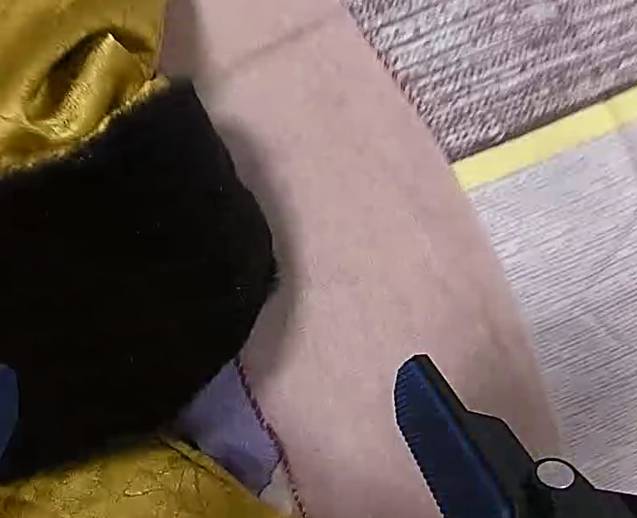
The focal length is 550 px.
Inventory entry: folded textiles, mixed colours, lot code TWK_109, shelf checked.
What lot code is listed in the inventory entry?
TWK_109
For this photo, is point x=50, y=26 or point x=190, y=76 closer to the camera? Answer in JSON.
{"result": "point x=50, y=26"}
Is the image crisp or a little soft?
A little soft
Checking: how far is the pink blanket near x=367, y=205 from my camera right now, in cm? Answer in JSON.
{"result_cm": 16.2}
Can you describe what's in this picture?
A close view from above shows a pale pink cloth with shiny gold fabric and a black fuzzy piece on the left, striped grey fabric on the right, and blue-padded gripper jaws at the edges.
Give me the range from the camera to point x=326, y=307. (Unit: cm) Answer in JSON.
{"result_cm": 16.5}
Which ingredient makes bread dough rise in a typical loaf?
Yeast
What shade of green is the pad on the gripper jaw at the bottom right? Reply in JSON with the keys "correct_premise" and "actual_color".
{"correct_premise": false, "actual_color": "dark blue"}
